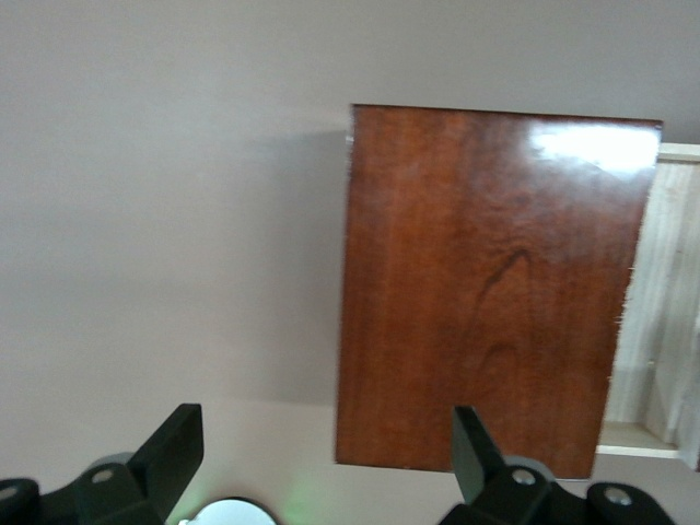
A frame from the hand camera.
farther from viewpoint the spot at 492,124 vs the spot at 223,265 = the spot at 223,265
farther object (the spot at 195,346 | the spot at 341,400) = the spot at 195,346
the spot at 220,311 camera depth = 25 inches
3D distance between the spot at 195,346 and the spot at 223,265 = 5 inches
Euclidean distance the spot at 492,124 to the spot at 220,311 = 18 inches
